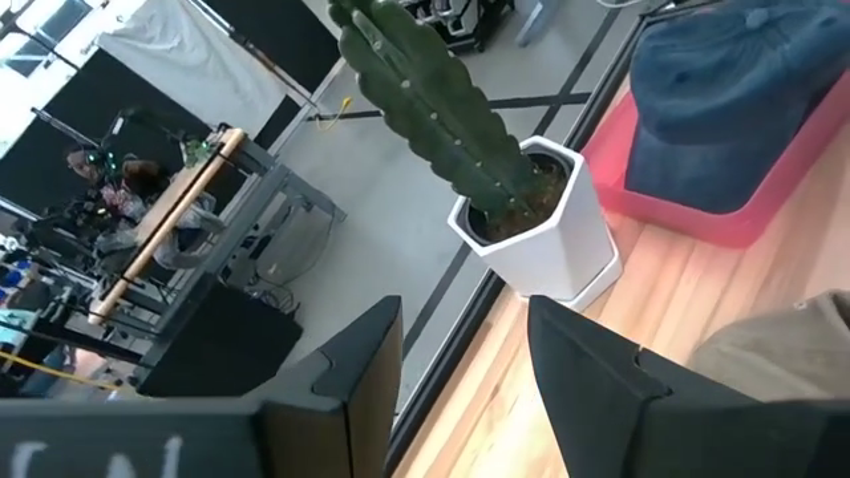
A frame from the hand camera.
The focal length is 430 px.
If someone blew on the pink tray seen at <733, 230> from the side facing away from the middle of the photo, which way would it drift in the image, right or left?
left
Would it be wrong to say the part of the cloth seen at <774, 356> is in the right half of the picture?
no
